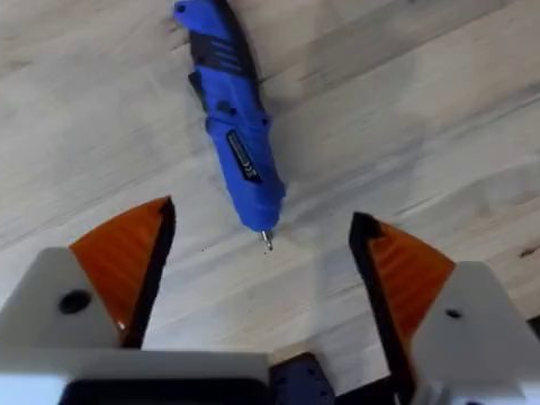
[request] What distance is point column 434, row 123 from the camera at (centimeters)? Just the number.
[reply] 38.5
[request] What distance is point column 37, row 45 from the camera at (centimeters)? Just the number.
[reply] 35.3
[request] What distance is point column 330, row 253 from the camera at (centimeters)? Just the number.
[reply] 41.8
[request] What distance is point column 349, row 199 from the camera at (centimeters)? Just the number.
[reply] 40.3
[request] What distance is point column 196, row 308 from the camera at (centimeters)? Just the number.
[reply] 43.0
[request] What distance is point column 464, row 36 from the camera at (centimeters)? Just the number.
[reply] 36.6
